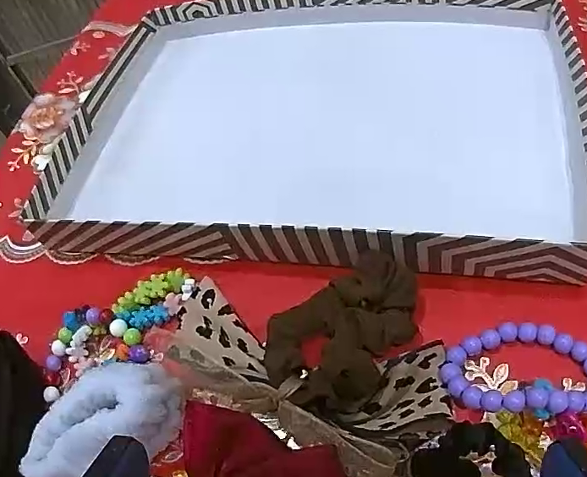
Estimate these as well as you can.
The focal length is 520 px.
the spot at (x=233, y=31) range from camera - 0.42 m
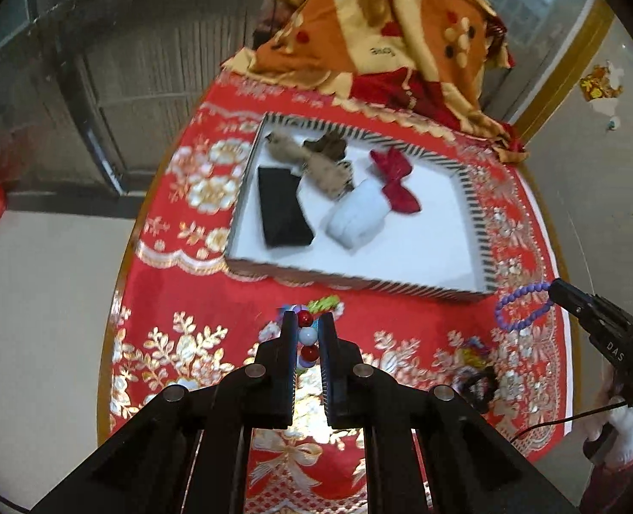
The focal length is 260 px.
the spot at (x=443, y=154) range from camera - 0.44 m
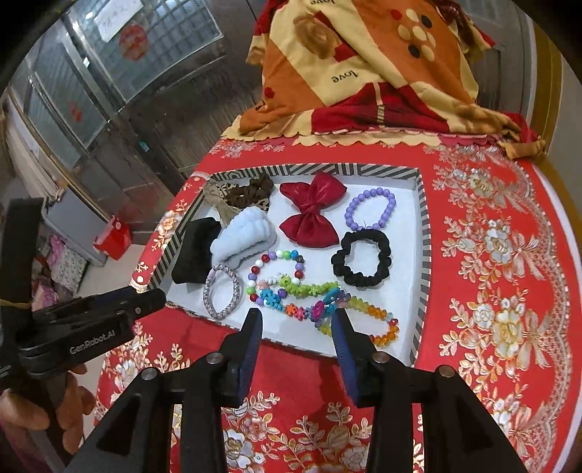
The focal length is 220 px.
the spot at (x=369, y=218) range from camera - 0.26 m
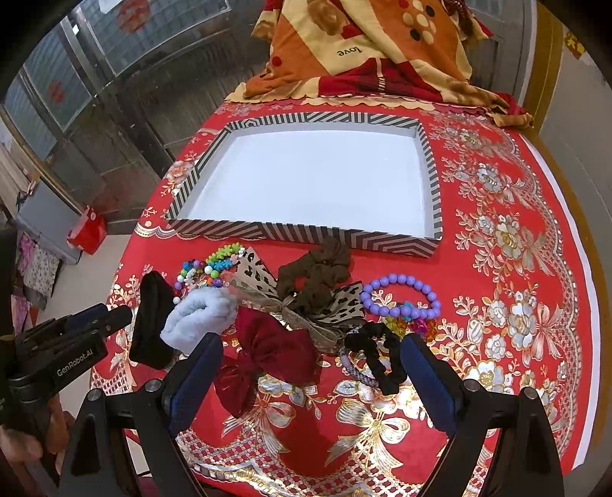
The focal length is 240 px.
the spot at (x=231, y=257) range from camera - 0.25 m
